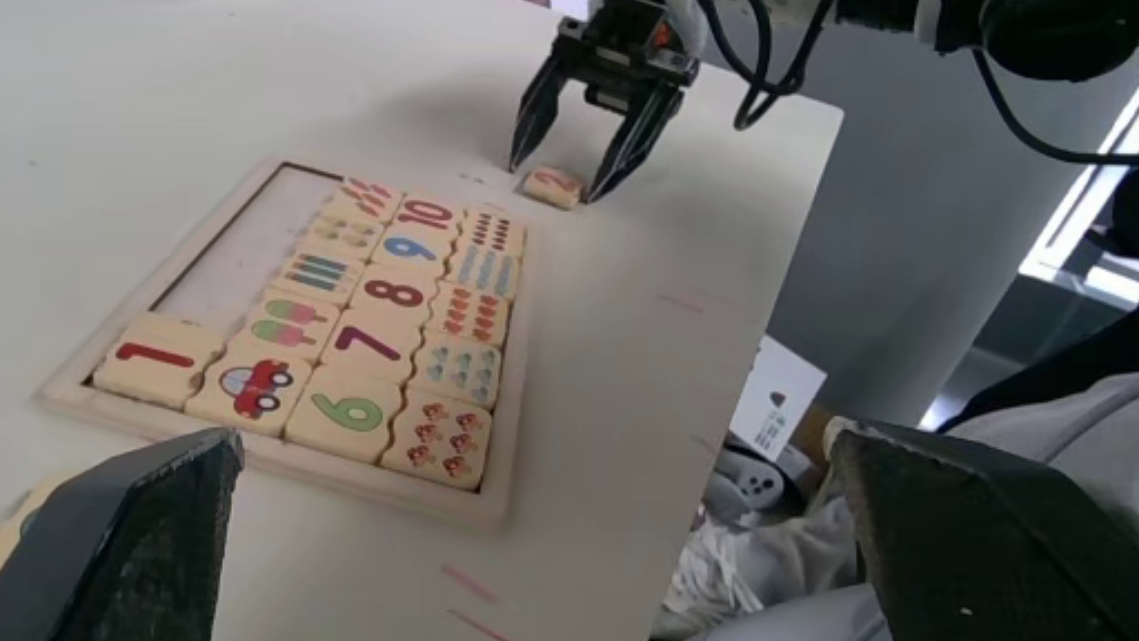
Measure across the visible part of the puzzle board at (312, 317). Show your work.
True size: about 12.8 cm
Edge pixels: (152, 274), (523, 374)
Size in pixels = sqrt((523 - 152)^2 + (374 - 274)^2) = 384 px
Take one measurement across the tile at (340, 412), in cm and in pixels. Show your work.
True size: about 2.6 cm
Edge pixels: (301, 400), (388, 427)
Size in pixels = sqrt((388 - 301)^2 + (427 - 400)^2) = 91 px
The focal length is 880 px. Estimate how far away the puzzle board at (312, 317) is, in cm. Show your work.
Distance from the camera = focal length * true size / size in pixels = 880 * 12.8 / 384 = 29.3 cm
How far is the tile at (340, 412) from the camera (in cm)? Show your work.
Distance from the camera = focal length * true size / size in pixels = 880 * 2.6 / 91 = 25.1 cm
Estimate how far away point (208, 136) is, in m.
0.393
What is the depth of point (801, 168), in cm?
57.3
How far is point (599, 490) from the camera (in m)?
0.259
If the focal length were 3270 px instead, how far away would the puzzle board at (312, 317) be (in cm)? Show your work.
Distance from the camera = focal length * true size / size in pixels = 3270 * 12.8 / 384 = 109.0 cm
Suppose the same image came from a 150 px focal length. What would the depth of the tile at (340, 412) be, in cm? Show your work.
Distance from the camera = focal length * true size / size in pixels = 150 * 2.6 / 91 = 4.3 cm
